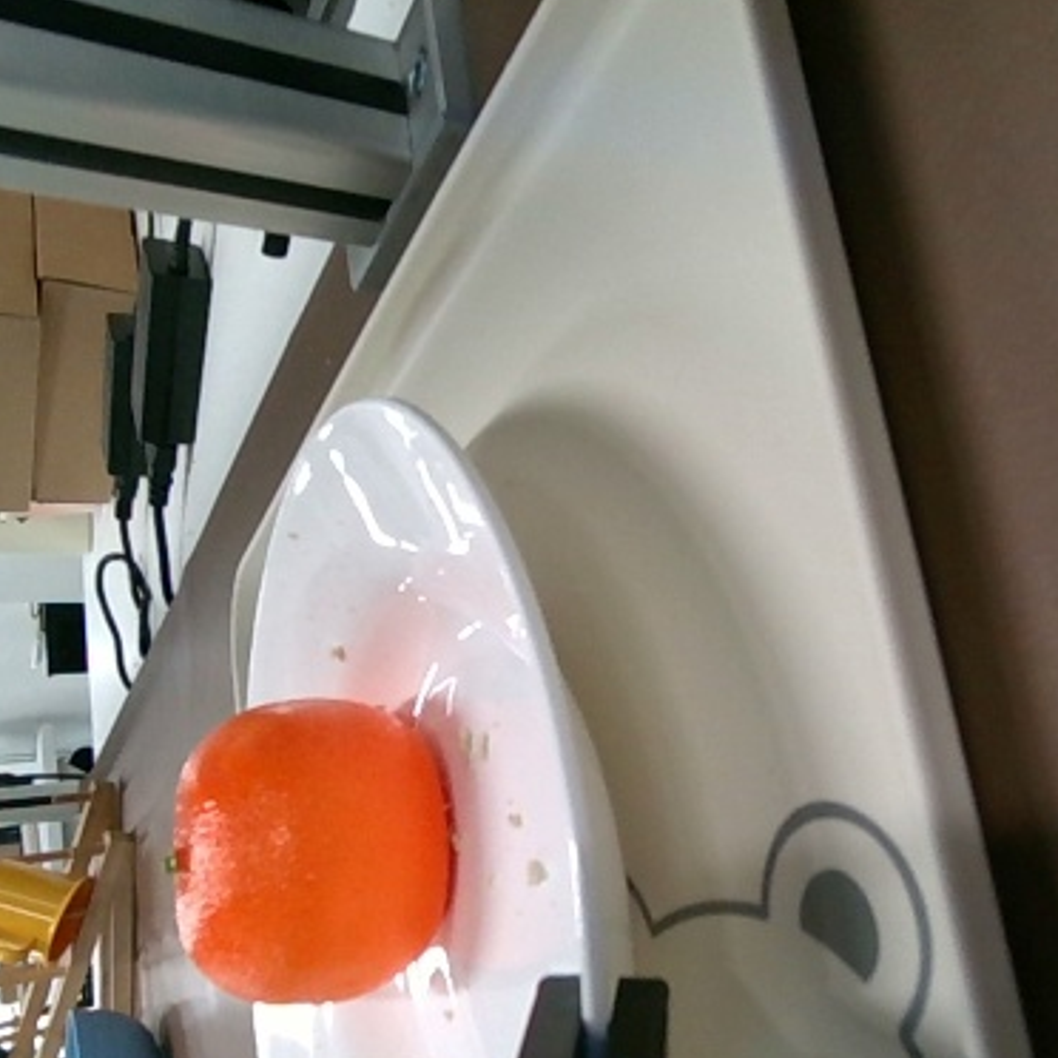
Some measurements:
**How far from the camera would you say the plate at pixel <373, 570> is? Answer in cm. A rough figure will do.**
Depth: 25 cm.

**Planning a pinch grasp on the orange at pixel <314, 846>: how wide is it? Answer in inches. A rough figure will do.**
2 in

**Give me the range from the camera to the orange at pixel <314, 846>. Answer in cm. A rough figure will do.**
About 23 cm from the camera.

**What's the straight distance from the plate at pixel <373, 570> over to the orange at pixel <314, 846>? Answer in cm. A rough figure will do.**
Close to 6 cm.

